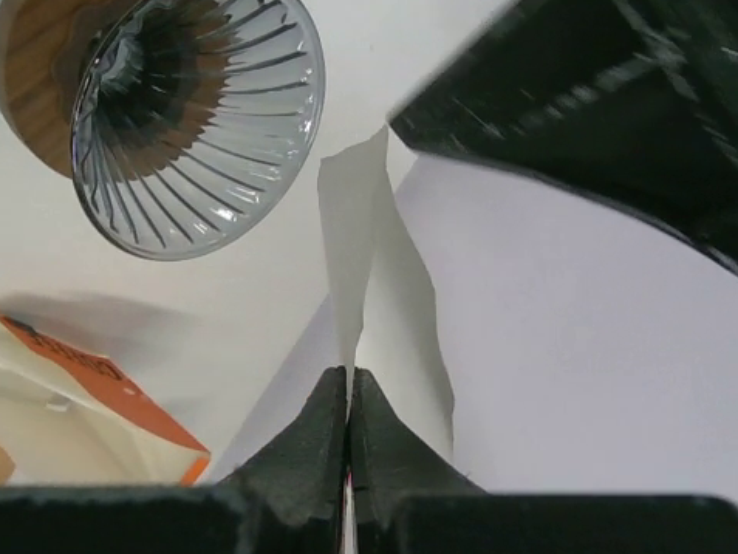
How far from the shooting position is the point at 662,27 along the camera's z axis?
111 millimetres

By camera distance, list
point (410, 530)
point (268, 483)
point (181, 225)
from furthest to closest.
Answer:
point (181, 225)
point (268, 483)
point (410, 530)

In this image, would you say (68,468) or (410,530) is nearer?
(410,530)

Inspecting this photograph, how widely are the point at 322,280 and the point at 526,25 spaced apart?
1.818ft

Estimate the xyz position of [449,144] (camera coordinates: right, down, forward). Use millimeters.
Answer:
(21, -35, 162)

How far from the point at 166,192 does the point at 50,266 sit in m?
0.188

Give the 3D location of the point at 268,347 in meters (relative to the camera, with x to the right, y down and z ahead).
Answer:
(-0.111, 0.078, 0.662)

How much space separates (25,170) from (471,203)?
0.449 meters

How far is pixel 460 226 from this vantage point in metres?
0.670

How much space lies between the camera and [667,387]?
1.842 ft

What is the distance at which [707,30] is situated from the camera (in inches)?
4.18

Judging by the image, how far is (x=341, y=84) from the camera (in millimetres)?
515

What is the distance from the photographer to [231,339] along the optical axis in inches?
23.64

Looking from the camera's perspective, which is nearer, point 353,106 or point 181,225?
point 181,225

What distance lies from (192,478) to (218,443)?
299mm

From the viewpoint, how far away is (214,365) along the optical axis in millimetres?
605

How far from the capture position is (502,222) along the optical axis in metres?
0.653
